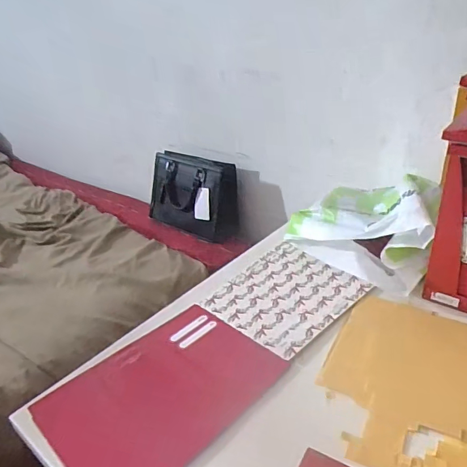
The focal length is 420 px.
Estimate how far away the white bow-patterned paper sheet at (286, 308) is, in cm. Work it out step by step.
Opposite edges: (200, 305), (371, 287)
Real span ≈ 26.8 cm
Apparent span = √((371 - 200)² + (305 - 287)²) = 172 px
Depth = focal length × real span / apparent span = 420 × 26.8 / 172 = 65.4 cm
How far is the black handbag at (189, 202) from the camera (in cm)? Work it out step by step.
Opposite edges: (196, 156), (196, 236)
Real span ≈ 22.1 cm
Apparent span = 236 - 156 = 80 px
Depth = focal length × real span / apparent span = 420 × 22.1 / 80 = 116.0 cm
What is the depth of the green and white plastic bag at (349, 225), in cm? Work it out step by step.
Opposite edges: (284, 235), (434, 235)
Real span ≈ 25.9 cm
Apparent span = 434 - 284 = 150 px
Depth = focal length × real span / apparent span = 420 × 25.9 / 150 = 72.5 cm
